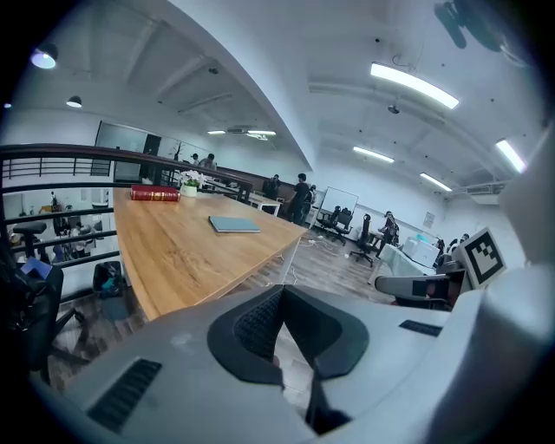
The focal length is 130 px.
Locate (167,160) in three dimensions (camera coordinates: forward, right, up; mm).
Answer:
(787, -880, 473)

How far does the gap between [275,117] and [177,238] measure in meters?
2.347

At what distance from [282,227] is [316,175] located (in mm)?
4543

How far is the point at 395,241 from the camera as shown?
9.680ft

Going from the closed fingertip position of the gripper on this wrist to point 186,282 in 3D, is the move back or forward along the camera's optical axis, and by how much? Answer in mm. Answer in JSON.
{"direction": "forward", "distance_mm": 107}

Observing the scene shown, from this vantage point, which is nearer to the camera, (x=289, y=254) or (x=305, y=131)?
(x=289, y=254)

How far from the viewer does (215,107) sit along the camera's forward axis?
3.490m

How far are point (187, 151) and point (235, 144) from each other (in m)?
2.222

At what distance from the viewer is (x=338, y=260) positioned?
2.576 metres

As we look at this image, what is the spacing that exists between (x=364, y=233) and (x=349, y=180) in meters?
2.386

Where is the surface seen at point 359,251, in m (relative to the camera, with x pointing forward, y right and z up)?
(3.545, 2.377, -0.902)

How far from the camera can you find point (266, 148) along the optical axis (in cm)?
529.3

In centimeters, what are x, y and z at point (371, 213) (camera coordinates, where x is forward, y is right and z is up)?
(420.3, 331.3, 26.6)

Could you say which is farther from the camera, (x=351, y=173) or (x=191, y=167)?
(x=351, y=173)

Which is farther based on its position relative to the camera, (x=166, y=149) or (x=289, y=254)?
(x=166, y=149)

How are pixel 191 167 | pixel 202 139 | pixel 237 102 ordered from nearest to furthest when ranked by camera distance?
pixel 191 167
pixel 237 102
pixel 202 139

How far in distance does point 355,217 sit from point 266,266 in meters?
4.081

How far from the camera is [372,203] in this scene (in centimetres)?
416.6

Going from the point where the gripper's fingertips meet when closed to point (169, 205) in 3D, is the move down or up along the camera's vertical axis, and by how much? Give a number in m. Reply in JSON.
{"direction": "up", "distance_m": 0.130}

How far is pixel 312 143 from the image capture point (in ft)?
11.978

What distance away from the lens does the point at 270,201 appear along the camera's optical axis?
2.575 meters

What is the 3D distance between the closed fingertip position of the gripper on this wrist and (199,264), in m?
0.269

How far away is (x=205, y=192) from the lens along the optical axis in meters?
1.167

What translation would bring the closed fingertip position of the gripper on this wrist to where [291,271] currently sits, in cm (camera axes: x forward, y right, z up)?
(159.4, 14.9, -63.5)

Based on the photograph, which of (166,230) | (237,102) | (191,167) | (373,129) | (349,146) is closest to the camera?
(166,230)

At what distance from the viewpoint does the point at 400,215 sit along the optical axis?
380.8 cm

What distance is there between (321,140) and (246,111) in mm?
2804
